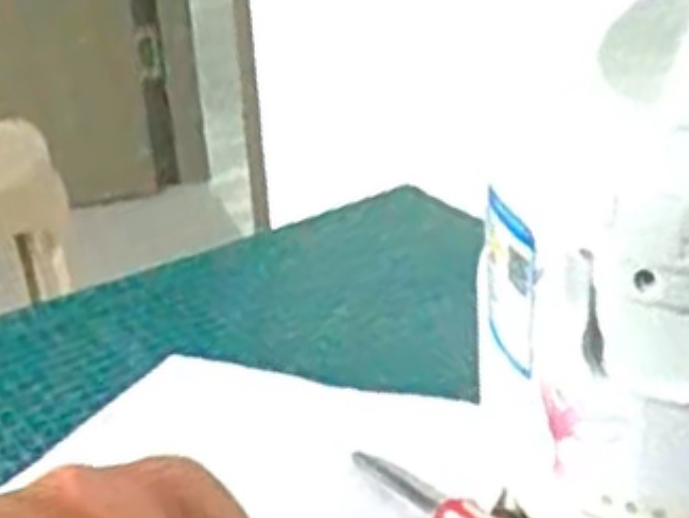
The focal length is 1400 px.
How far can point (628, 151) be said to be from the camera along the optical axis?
0.455 meters

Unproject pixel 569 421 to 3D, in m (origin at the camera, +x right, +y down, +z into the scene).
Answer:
(0.084, 0.061, 0.519)

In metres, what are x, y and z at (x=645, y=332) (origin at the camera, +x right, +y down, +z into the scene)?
(0.103, 0.025, 0.473)

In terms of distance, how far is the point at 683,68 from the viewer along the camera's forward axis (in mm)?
476

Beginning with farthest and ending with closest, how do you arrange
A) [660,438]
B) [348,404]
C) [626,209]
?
1. [348,404]
2. [660,438]
3. [626,209]

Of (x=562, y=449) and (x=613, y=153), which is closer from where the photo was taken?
(x=613, y=153)

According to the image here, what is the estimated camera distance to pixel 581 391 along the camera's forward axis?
50.8 cm

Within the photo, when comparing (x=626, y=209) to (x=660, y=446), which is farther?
(x=660, y=446)

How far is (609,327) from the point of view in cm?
48.1

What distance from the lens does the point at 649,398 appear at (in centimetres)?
48.5

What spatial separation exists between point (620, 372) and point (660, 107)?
0.309 ft

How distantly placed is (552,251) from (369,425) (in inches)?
8.10

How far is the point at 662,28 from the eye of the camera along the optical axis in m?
0.514

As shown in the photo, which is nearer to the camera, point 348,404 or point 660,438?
point 660,438

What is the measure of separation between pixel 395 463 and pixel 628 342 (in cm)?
20.5

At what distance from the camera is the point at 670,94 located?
46.7cm

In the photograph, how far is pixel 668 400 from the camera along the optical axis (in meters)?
0.481

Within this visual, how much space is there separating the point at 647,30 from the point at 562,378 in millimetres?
133

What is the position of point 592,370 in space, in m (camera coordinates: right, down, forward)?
(0.089, 0.040, 0.499)

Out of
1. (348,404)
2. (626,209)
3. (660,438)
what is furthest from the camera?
(348,404)

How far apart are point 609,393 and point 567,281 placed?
0.152 ft

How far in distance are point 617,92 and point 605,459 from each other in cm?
13.5

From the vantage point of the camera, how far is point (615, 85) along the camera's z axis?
1.588 feet
